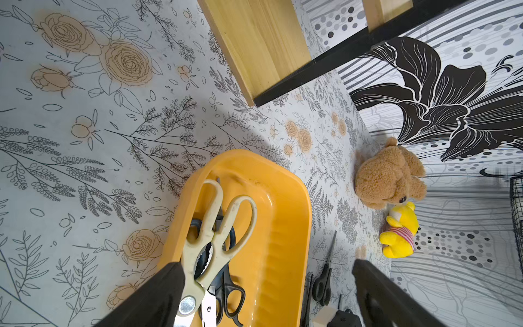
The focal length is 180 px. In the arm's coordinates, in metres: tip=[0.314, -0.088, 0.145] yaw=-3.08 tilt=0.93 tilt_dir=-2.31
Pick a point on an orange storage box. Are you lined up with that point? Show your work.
Orange storage box: pixel (267, 267)
Where the gripper would land if lowered straight down: (175, 228)
Error right in the image ≈ 0.121 m
Error up in the image ≈ -0.064 m
Image right, in the arm's axes = (cos(yaw), sin(yaw)) = (cos(-3.08), sin(-3.08)) = (-0.998, -0.062)
Image up, in the arm's axes = (-sin(yaw), cos(yaw)) = (0.062, -0.998)
Move = error right * image right + error up * image up = 0.121 * (-0.998, -0.062) + (-0.064) * (0.062, -0.998) = (-0.125, 0.056) m
Target = tip + move = (0.314, -0.088) + (-0.125, 0.056) = (0.189, -0.032) m
Length of the move = sqrt((-0.125)^2 + 0.056^2) = 0.137 m
Lined up (within 0.02 m)? 0.137 >= 0.02, so no
